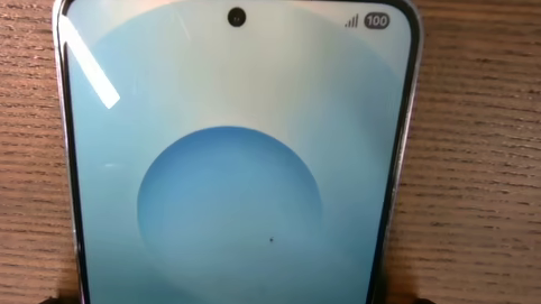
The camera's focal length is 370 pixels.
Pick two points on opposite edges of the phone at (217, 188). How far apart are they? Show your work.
Real span ≈ 7.6 cm
Opposite edges: (71, 188), (394, 188)
Span in pixels = 394 - 71 = 323 px
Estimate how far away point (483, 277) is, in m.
0.096
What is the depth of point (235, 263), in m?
0.089
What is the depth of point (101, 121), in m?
0.080
